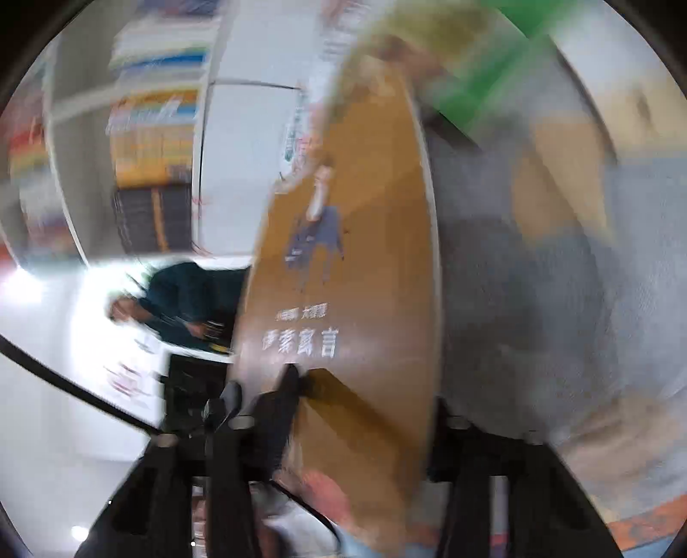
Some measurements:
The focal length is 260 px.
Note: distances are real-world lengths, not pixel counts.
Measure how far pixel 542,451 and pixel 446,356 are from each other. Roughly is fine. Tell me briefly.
They're about 63 mm apart.
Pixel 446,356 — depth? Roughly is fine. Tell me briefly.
It's about 112 mm away.
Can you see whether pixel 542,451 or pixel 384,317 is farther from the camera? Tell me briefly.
Probably pixel 384,317.
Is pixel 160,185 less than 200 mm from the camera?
Nope.
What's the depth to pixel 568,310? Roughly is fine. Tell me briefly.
I'd estimate 62 mm.
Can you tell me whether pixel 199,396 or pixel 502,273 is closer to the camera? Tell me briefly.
It looks like pixel 502,273 is nearer.
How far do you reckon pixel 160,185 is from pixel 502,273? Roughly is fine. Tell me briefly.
~688 mm
